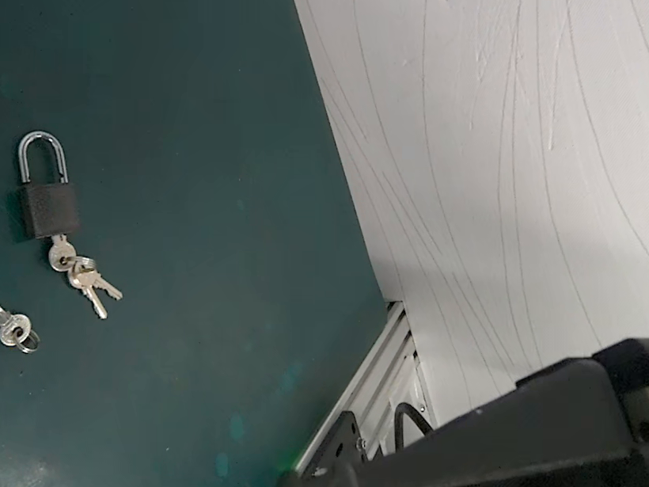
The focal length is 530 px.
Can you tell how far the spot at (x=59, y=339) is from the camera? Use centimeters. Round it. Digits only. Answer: 31
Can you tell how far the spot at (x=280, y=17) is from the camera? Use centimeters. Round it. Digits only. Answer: 57
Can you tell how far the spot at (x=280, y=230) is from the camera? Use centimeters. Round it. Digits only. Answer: 51
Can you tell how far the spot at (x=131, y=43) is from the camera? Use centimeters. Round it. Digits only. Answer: 38
